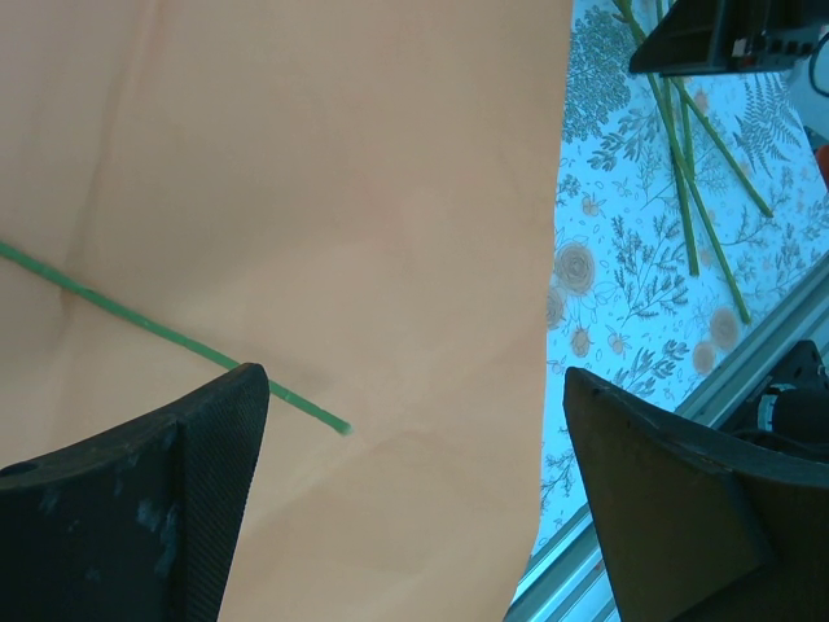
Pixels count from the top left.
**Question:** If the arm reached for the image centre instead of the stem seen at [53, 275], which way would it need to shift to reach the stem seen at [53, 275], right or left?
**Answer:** left

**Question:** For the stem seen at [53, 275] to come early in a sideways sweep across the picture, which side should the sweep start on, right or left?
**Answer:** left

